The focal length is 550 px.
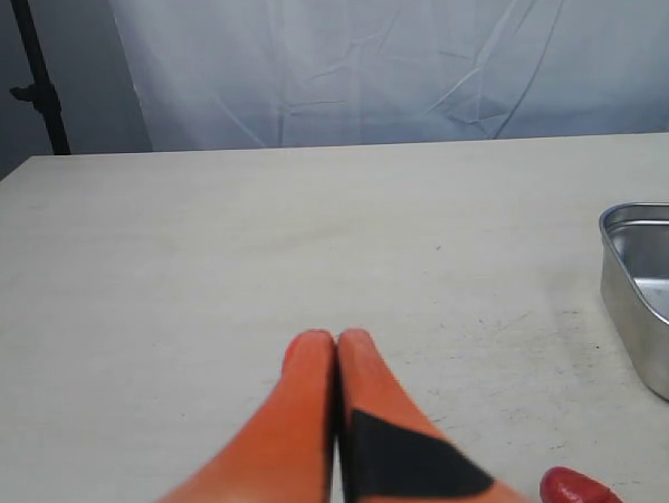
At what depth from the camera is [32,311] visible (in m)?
0.442

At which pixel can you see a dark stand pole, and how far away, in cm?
(37,79), 71.8 cm

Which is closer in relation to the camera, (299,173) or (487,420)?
(487,420)

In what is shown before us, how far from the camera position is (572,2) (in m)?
0.644

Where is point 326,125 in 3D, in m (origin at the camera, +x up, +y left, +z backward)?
(0.174, 0.011, -0.751)

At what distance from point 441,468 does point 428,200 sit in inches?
19.77

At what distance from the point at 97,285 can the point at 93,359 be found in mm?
92

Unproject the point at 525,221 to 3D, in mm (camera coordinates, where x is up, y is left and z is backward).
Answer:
(28, -178, -515)

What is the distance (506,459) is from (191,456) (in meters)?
0.177

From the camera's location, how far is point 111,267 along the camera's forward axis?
48.7 centimetres

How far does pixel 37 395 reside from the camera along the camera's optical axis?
0.369 meters

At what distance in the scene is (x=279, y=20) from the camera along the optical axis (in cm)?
67.6

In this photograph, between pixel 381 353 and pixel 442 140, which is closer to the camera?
pixel 381 353

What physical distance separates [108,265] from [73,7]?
1.319 ft

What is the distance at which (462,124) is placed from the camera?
738 mm

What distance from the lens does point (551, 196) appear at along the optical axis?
55.3 centimetres

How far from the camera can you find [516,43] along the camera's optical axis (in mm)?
674

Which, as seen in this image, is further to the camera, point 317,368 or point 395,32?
point 395,32
